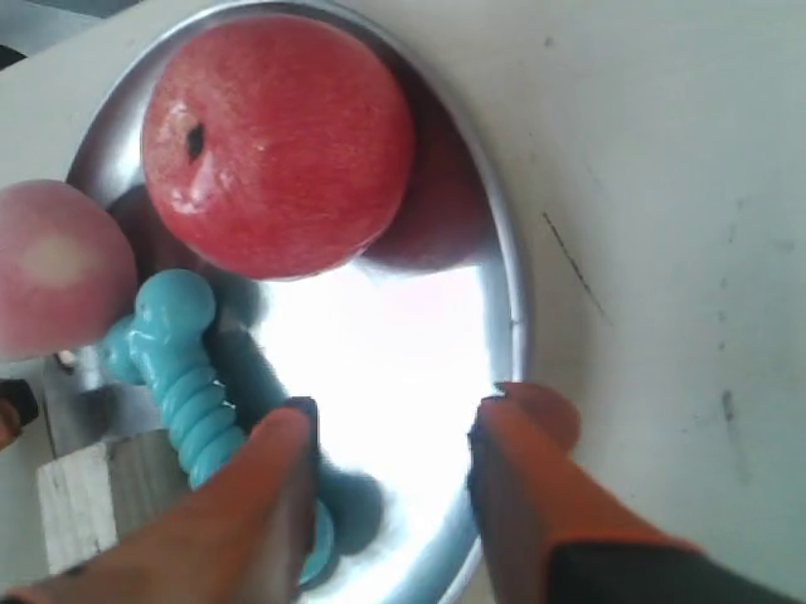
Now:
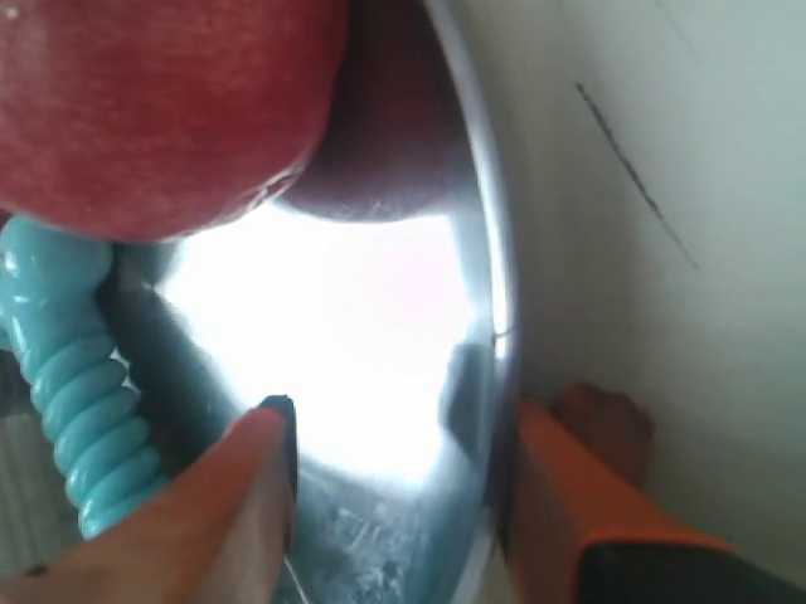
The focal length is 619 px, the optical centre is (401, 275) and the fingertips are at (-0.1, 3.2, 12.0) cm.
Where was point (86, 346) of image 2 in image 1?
[196, 375]
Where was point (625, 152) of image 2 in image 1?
[571, 255]
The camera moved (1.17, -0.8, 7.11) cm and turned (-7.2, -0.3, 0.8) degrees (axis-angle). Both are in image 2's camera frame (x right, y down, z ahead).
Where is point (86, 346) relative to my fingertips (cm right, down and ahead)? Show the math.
Match in image 1: (196, 375)
Lens distortion: small
With the camera's turn undone = (196, 375) rotated by (7.2, 0.3, -0.8) degrees = (203, 299)
Disparity in x = 203 - 86 = 117 px
Pixels from centre = 203 - 401 = -198 px
Depth = (focal length × move right - pixels from centre × move ahead) / disparity = (619 × 1.17 - (-198) × 7.11) / 117 = (724.23 - (-1407.78)) / 117 = 2132.01 / 117 = 18.2 cm
Right of the camera = (x - centre x) × depth / focal length = (86 - 401) × 18.2 / 619 = -9.3 cm
Down from the camera = (y - centre y) × depth / focal length = (346 - 275) × 18.2 / 619 = 2.1 cm
From the fingertips = (right, down, depth) - fingertips = (-9.3, 2.1, 18.2) - (-0.1, 3.2, 12.0) = (-9.2, -1.1, 6.2) cm
Between the fingers? no
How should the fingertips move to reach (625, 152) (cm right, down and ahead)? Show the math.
Match in image 1: (571, 255)
Lens distortion: small
With the camera's turn undone = (571, 255) rotated by (7.2, 0.3, -0.8) degrees = (576, 174)
Disparity in x = 576 - 625 = -49 px
Pixels from centre = 576 - 401 = 175 px
Depth = (focal length × move right - pixels from centre × move ahead) / disparity = (619 × 1.17 - 175 × 7.11) / (-49) = (724.23 - 1244.25) / (-49) = -520.02 / (-49) = 10.6 cm
Right of the camera = (x - centre x) × depth / focal length = (625 - 401) × 10.6 / 619 = 3.8 cm
Down from the camera = (y - centre y) × depth / focal length = (152 - 275) × 10.6 / 619 = -2.1 cm
From the fingertips = (right, down, depth) - fingertips = (3.8, -2.1, 10.6) - (-0.1, 3.2, 12.0) = (3.9, -5.3, -1.4) cm
Between the fingers? no
